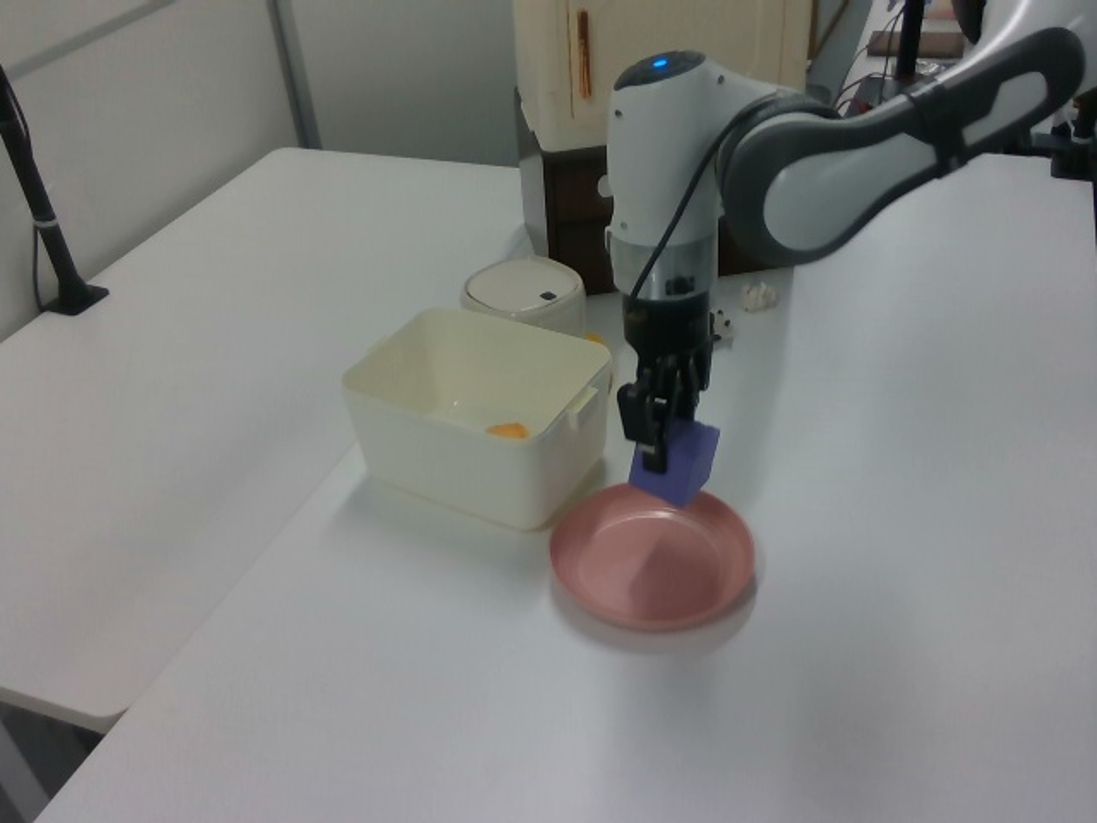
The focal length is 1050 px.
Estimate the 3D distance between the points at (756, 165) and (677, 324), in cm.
18.0
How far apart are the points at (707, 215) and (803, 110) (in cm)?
11.1
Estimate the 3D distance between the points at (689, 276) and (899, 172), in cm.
18.4
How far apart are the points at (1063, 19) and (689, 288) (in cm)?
32.0
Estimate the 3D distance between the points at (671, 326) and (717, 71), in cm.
20.4
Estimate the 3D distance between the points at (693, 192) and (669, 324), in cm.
11.4
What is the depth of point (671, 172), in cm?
79.3
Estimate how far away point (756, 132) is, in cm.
74.8
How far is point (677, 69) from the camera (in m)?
0.770
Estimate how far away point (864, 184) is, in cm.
72.1
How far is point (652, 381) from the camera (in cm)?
89.5
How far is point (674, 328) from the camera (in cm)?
87.0
